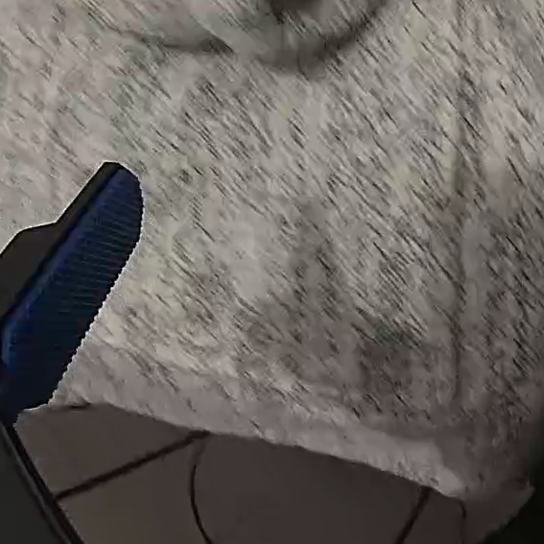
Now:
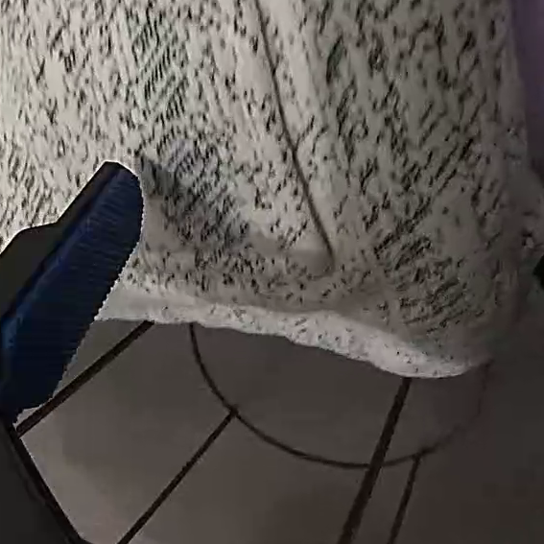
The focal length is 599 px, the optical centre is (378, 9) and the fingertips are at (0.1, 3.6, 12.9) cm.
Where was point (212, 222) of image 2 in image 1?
[389, 374]
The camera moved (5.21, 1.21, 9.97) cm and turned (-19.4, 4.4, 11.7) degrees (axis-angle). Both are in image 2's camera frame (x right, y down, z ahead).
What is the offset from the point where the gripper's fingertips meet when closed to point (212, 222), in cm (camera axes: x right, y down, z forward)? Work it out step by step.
Match in image 1: (389, 374)
Lens distortion: too large to triangulate
Estimated depth ≈ 10.9 cm
Right of the camera ≈ -3.3 cm
Down from the camera ≈ 4.2 cm
Offset = (right, down, depth) − fingertips = (-3.3, 4.2, 10.9) − (0.1, 3.6, 12.9) = (-3.4, 0.6, -2.0) cm
Between the fingers? maybe
